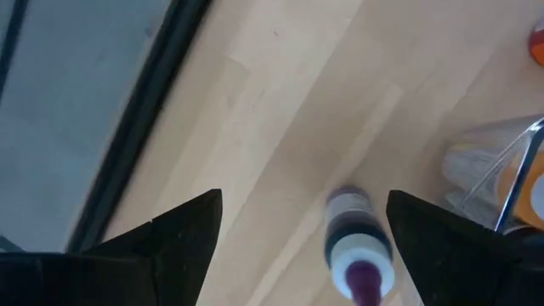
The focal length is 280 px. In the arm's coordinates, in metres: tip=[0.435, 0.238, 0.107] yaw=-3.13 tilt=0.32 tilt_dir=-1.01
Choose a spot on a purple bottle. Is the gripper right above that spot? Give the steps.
Purple bottle: at (355, 247)
Where the gripper would land: (312, 169)
Offset right in the image ≈ 0.025 m
Offset up in the image ≈ -0.025 m
Image right, in the arm's axes = (cos(yaw), sin(yaw)) = (cos(-3.13), sin(-3.13)) = (-1.000, -0.012)
Image up, in the arm's axes = (-sin(yaw), cos(yaw)) = (0.012, -1.000)
Move = offset right * image right + offset up * image up = 0.025 * (-1.000, -0.012) + (-0.025) * (0.012, -1.000) = (-0.025, 0.025) m
Goal = tip + move = (0.435, 0.238) + (-0.025, 0.025) = (0.410, 0.263) m
Distance to move = sqrt((-0.025)^2 + 0.025^2) = 0.035 m
Lined up (within 0.02 m)? 0.035 >= 0.02, so no
